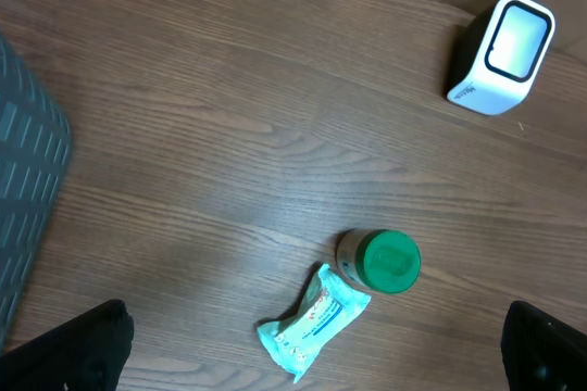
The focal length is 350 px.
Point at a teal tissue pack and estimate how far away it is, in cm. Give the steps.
Location: (294, 337)
Opposite edges: (273, 358), (344, 282)
Size in the image = sqrt((344 - 273)**2 + (358 - 282)**2) = 104 px
Real size ~ 11.5 cm
Distance = focal length * real size / size in the image = 350 * 11.5 / 104 = 38.7 cm
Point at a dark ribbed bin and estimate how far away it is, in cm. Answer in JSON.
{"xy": [13, 148], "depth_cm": 25.1}
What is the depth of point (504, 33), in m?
0.43
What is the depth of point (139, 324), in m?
0.38
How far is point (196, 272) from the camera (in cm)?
39.7
